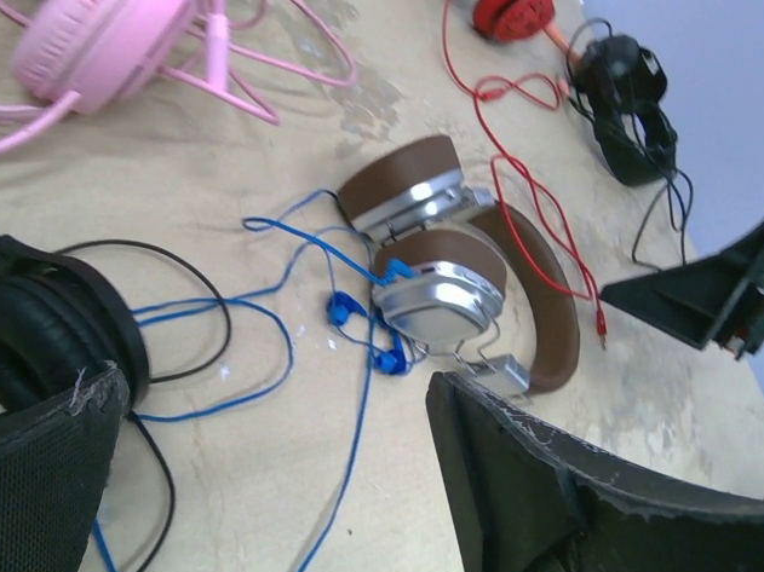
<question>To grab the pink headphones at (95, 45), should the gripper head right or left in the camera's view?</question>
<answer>left</answer>
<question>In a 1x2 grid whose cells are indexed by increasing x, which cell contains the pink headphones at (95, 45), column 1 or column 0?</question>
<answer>column 0</answer>
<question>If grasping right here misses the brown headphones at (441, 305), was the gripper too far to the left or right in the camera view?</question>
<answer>left</answer>
